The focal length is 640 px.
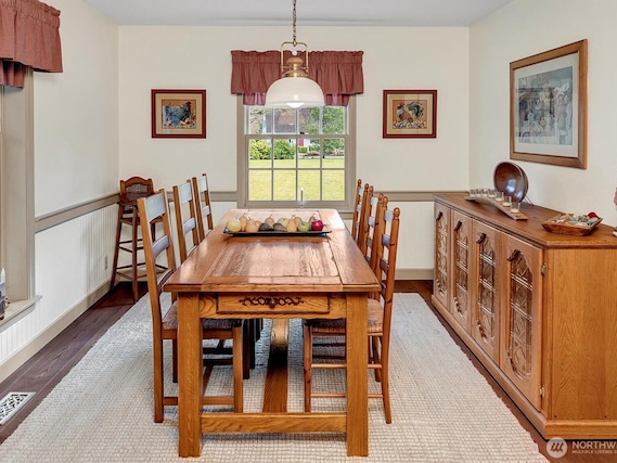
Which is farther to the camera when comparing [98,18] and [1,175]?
[98,18]

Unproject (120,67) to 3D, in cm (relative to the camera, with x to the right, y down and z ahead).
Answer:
(-174, -152, 586)

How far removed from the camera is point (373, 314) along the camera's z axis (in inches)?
119

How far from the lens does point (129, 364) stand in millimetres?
3708

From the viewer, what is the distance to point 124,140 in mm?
5948

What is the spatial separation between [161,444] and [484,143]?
4.00 meters

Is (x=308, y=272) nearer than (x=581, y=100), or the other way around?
(x=308, y=272)

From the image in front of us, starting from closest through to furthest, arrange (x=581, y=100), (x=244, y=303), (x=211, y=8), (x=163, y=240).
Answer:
(x=244, y=303) → (x=163, y=240) → (x=581, y=100) → (x=211, y=8)

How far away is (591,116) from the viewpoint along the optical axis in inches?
142

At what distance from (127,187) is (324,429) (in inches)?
147

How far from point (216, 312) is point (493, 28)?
387cm

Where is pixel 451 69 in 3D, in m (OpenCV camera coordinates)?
(1.35, -1.52, 6.00)

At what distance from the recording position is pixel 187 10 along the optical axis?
5.16m

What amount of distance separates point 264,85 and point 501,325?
3.33 m

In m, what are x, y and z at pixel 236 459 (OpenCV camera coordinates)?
(-0.29, 0.93, 2.60)

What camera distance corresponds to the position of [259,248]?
3.28 meters

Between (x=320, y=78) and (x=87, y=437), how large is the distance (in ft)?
13.1

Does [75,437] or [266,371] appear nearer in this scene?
[75,437]

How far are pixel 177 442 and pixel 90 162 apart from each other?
3.02m

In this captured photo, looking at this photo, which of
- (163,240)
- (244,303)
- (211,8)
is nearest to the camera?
(244,303)

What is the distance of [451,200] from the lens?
466 centimetres

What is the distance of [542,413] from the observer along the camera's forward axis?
2.87 m

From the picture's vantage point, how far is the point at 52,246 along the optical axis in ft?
14.1
